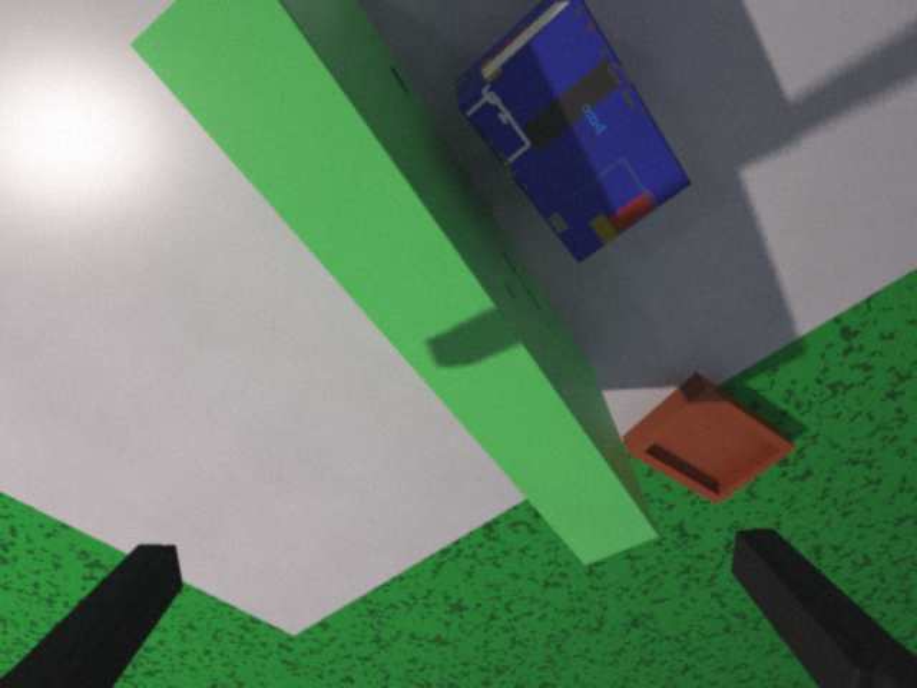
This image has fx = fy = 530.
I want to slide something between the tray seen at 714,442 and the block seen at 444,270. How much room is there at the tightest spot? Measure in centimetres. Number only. 4.8
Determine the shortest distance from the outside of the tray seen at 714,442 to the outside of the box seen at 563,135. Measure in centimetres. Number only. 12.5
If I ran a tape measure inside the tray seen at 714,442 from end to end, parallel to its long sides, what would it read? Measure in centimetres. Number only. 6.3
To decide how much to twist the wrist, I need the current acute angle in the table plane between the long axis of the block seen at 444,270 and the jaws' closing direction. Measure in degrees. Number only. 57
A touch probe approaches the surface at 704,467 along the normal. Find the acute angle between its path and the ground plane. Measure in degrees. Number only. 89
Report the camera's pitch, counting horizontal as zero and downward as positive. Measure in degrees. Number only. 57
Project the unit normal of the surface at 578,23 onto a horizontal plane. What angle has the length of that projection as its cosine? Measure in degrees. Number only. 90
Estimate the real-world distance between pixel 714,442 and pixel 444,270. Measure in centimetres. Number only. 23.8
